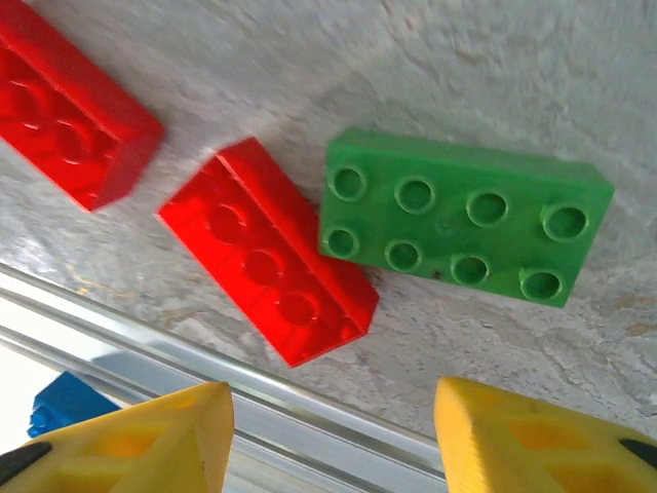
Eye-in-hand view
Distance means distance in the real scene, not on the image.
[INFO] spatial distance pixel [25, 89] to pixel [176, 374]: 13 cm.
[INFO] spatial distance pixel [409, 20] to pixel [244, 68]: 5 cm.
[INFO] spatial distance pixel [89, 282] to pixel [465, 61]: 17 cm.
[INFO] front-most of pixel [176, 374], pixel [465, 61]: Pixel [465, 61].
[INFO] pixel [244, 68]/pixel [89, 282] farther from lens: Pixel [89, 282].
